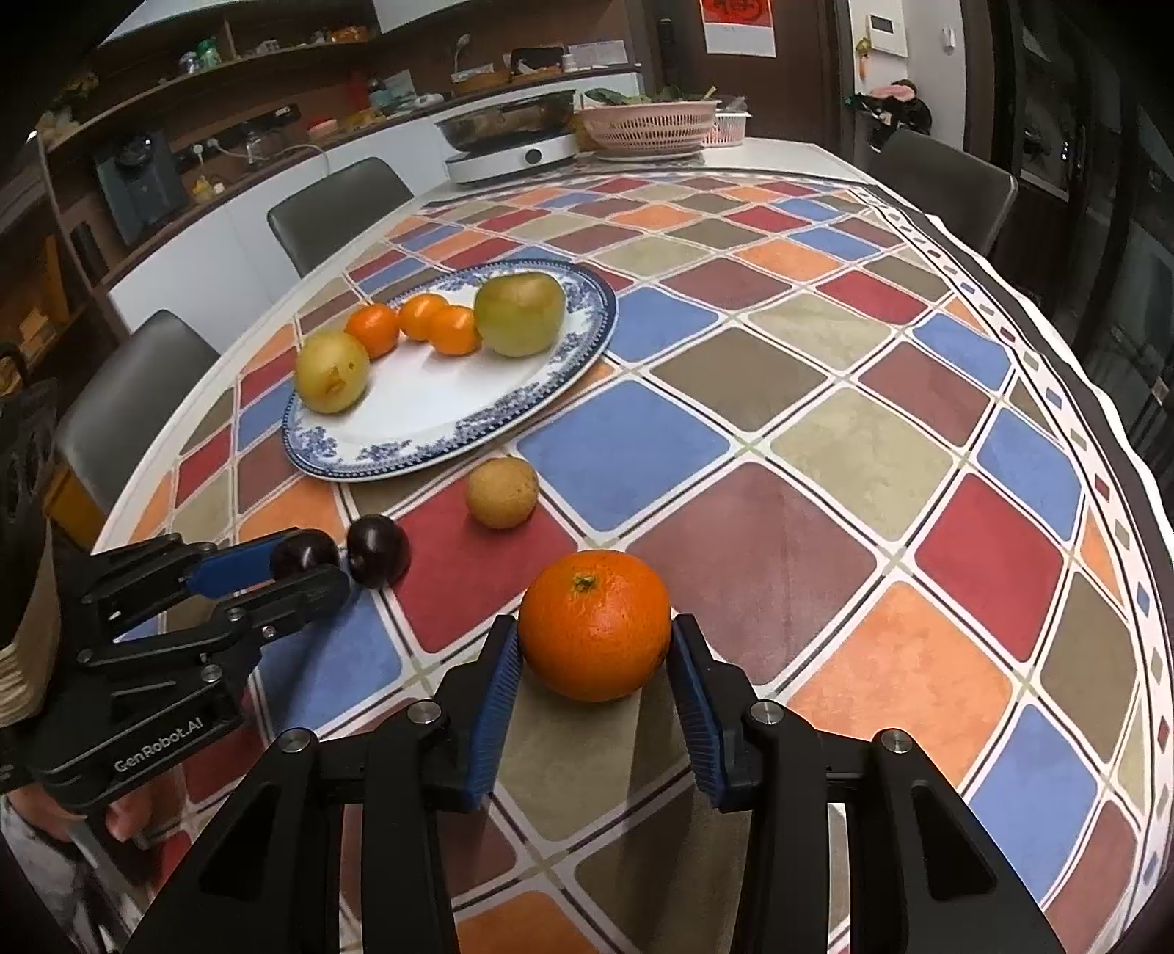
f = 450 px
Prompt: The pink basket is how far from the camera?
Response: 49.4 cm

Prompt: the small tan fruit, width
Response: 2.7 cm

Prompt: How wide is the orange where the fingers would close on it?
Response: 3.8 cm

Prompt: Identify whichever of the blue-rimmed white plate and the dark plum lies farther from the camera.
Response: the blue-rimmed white plate

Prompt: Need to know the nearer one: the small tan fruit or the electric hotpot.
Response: the small tan fruit

